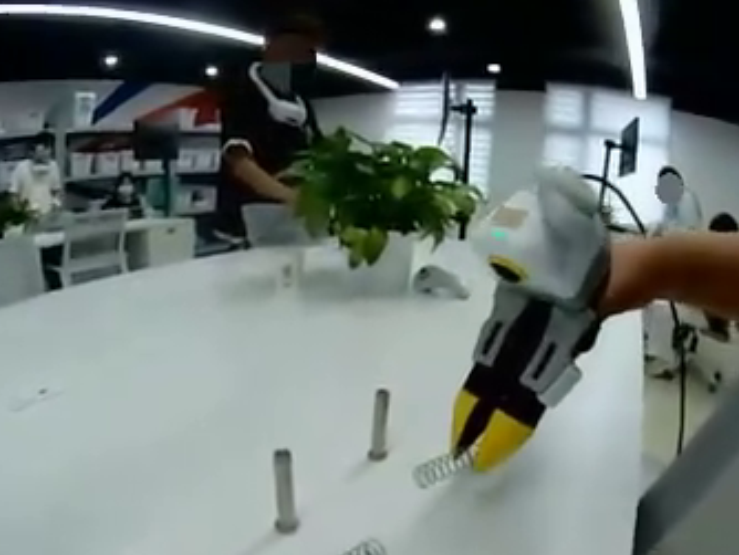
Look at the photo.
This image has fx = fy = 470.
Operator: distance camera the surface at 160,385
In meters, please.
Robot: Roughly 0.474 m.
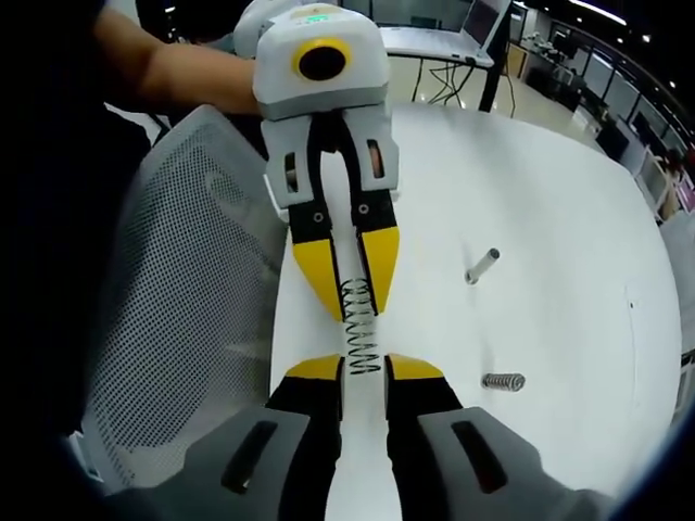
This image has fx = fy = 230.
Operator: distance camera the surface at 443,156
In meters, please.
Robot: Roughly 0.319 m.
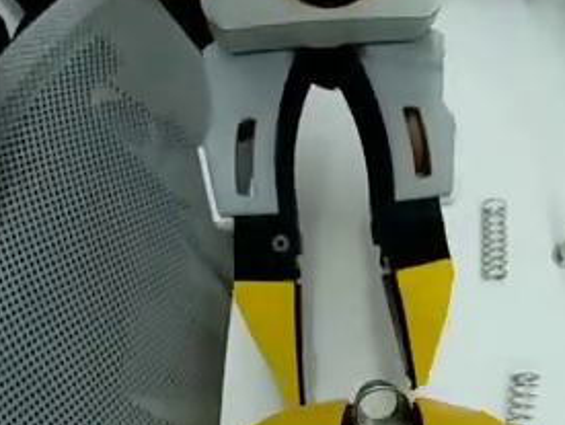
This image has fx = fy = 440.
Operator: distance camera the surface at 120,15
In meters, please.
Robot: Roughly 0.240 m.
